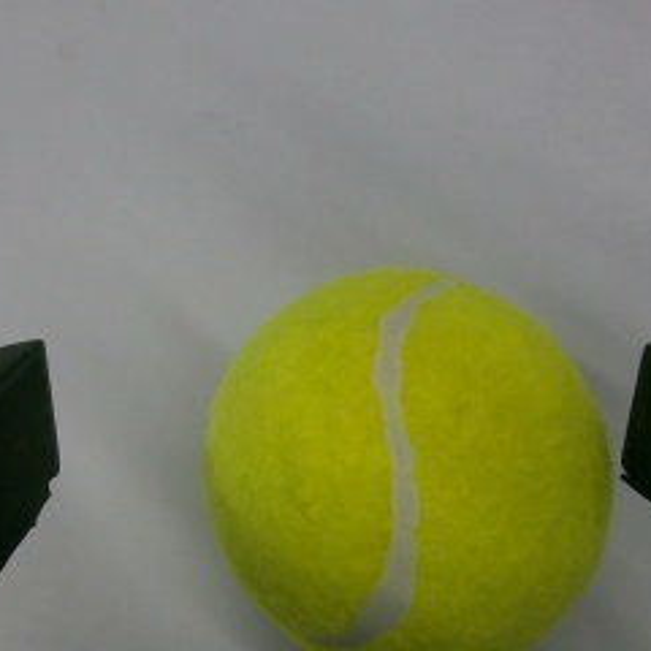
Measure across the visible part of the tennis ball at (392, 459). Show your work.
Real size ≈ 5.9 cm
Opposite edges: (207, 459), (608, 459)
Size in the image = 608 − 207 = 401 px
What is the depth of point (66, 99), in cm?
18.1
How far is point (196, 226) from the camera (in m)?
0.16
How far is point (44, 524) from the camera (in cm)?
14.0
